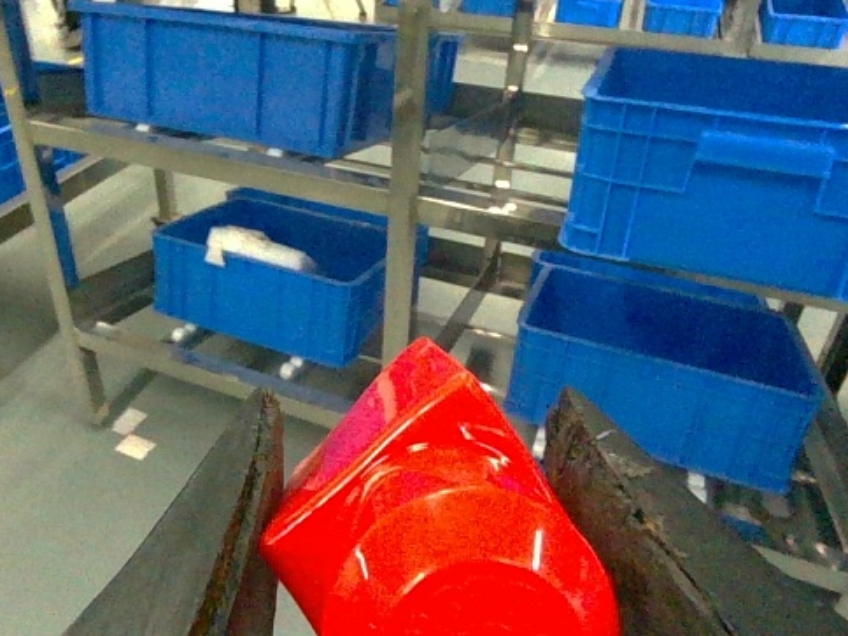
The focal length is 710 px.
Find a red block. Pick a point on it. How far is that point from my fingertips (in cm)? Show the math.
Where the fingertips would meet: pixel (415, 420), depth ≈ 10.1 cm
Red block: pixel (440, 549), depth ≈ 6.7 cm
Ahead = object depth − fingertip depth = 6.7 − 10.1 = -3.4 cm
Right of the fingertips ≈ -0.1 cm
Down from the fingertips ≈ 0.5 cm
Total distance = √(ahead² + right² + down²) = √((-3.4)² + (-0.1)² + 0.5²) = 3.4 cm
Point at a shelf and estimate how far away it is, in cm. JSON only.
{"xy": [412, 86], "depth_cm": 83.9}
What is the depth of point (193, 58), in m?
1.022
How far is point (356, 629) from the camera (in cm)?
6.8
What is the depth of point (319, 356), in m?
1.259
